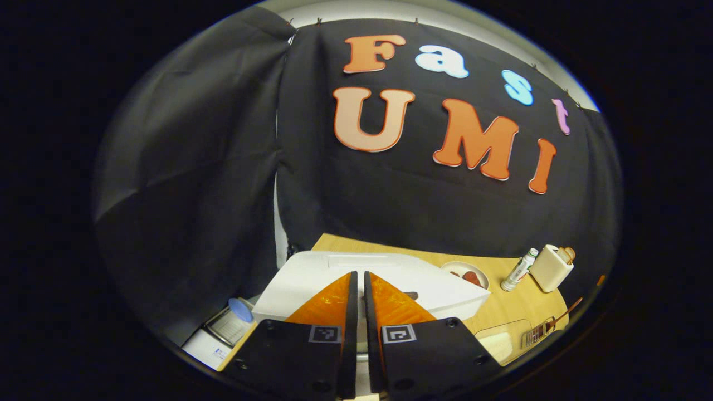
measured depth of the spot at (483, 210): 63cm
measured depth of the spot at (441, 111): 54cm
measured depth of the spot at (335, 212): 86cm
measured depth of the spot at (325, 136): 76cm
measured depth of the spot at (239, 249): 66cm
measured depth of the spot at (287, 247): 103cm
the spot at (449, 189) depth value: 65cm
